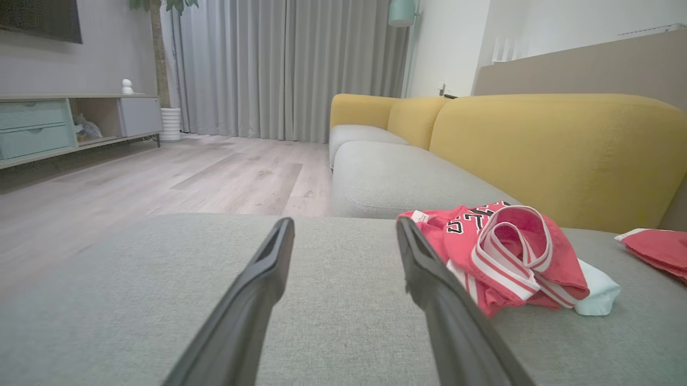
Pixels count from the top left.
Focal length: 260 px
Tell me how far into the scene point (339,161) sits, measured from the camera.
1.26 m.

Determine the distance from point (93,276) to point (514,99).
1.31 m.

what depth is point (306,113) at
3.59 m.

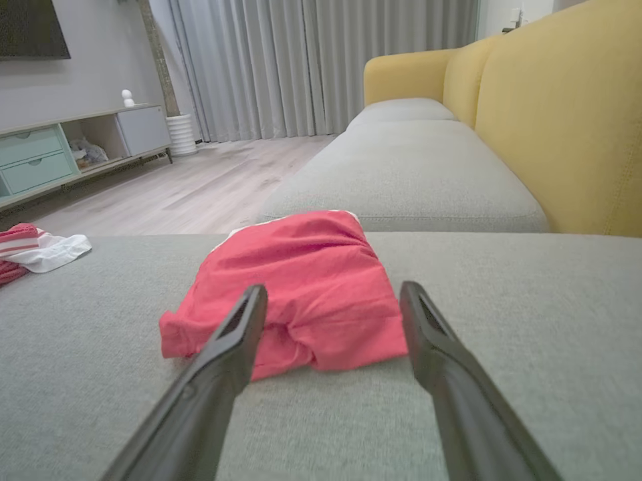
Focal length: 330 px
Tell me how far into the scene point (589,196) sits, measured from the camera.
0.52 m.

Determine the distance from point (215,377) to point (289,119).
3.90 m.

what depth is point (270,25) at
3.39 m.

